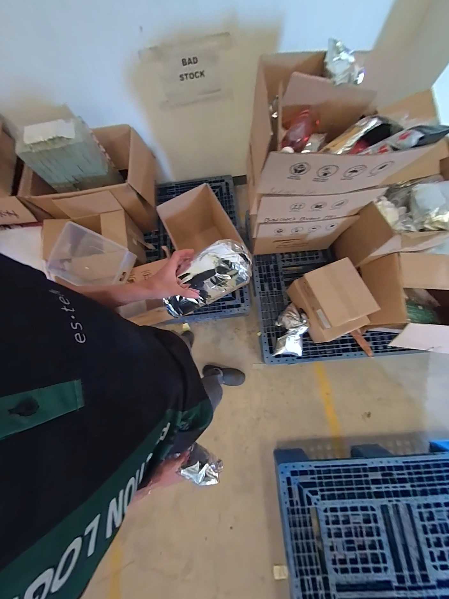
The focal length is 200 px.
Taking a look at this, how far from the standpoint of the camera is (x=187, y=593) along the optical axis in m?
1.06

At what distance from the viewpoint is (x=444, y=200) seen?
87.6 cm

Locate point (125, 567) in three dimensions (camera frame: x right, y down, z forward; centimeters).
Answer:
(-55.8, 150.0, 109.4)

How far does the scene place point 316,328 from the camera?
111.2cm

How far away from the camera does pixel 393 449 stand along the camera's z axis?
112.5 centimetres

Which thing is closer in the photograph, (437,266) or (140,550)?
(437,266)

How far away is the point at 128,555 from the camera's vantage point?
43.69 inches

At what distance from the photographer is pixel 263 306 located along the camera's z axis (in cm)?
130.5

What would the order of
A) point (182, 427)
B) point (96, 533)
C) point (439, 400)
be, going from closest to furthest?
point (96, 533) < point (182, 427) < point (439, 400)

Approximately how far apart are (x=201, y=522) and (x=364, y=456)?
1.02 metres

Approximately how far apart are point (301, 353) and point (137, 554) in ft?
4.88

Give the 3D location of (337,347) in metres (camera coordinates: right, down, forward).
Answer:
(0.696, 0.298, 1.203)

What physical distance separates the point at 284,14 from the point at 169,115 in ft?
2.29

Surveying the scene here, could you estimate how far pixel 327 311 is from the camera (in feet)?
3.19

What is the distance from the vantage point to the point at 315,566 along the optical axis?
94.2cm

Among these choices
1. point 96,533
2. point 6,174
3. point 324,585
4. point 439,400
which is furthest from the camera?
point 439,400

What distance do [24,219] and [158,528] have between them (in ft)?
6.80

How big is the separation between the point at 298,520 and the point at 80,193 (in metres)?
2.12

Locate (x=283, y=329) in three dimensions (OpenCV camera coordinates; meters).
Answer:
(0.363, 0.185, 1.194)

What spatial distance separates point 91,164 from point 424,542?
2547 millimetres

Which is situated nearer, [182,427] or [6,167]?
[182,427]

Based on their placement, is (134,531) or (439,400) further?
(439,400)

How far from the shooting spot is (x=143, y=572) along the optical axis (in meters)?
1.09
